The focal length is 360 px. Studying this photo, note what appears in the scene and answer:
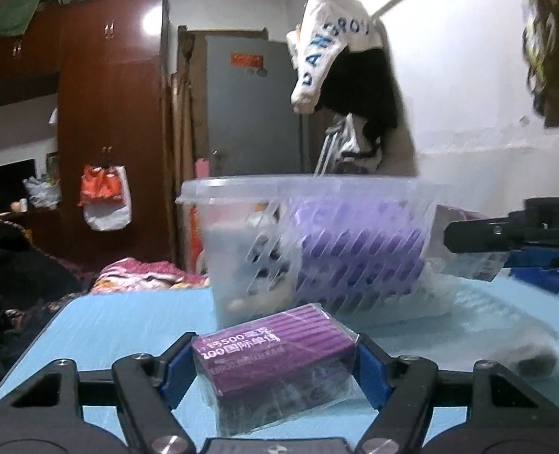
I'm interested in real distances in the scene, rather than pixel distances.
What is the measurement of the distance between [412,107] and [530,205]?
1.38m

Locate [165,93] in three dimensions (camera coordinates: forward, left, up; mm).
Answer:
(2462, 846, 1017)

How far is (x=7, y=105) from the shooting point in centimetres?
237.8

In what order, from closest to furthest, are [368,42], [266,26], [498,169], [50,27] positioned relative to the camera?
[498,169] < [368,42] < [50,27] < [266,26]

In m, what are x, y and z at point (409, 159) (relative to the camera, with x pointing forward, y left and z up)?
(1.418, -0.546, 0.292)

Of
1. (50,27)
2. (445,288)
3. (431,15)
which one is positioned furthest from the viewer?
(50,27)

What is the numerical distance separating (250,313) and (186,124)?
2.68 m

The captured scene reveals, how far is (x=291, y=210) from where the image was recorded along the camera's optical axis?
0.26m

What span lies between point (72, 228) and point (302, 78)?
1930 millimetres

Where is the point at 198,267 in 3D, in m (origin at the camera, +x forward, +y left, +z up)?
(2.649, 0.617, -0.302)

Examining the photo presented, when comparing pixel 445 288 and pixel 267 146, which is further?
pixel 267 146

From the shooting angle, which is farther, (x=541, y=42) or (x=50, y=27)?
(x=50, y=27)

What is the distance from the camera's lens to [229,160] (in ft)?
9.08

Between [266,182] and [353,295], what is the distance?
0.12 metres

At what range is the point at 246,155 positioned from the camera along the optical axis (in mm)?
2799

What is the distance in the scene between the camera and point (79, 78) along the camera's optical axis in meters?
2.11

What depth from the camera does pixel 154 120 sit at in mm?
2304

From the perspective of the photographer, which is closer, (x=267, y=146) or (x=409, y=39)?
(x=409, y=39)

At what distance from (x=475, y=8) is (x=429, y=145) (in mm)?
572

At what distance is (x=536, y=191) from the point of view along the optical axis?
78.8 centimetres

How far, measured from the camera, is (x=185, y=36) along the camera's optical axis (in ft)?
8.92

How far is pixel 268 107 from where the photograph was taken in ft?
9.15

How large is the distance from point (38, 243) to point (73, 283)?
4.693ft
